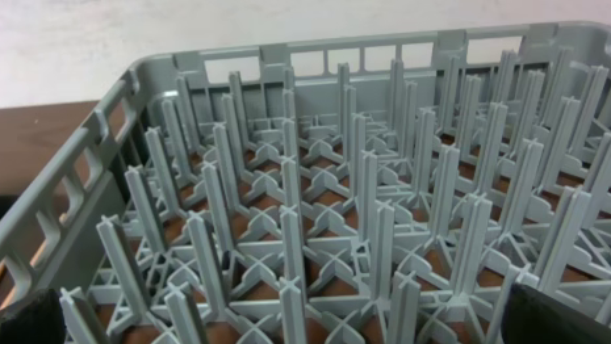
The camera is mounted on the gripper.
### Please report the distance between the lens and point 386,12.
About 22.2 in

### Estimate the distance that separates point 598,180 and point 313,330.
About 8.6 in

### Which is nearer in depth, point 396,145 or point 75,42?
Point 396,145

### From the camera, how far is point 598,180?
About 11.7 in

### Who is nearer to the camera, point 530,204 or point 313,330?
Point 313,330

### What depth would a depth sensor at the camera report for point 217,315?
About 10.9 in

